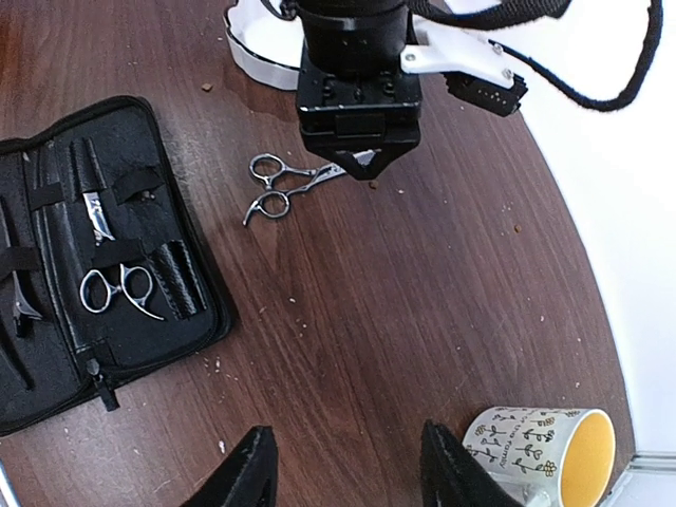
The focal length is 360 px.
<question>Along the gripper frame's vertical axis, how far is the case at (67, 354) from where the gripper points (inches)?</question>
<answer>down: 2.2</answer>
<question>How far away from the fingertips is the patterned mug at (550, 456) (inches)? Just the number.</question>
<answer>7.8</answer>
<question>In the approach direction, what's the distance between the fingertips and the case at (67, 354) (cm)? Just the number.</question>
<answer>8.3</answer>
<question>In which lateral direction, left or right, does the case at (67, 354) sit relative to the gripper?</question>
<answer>left</answer>
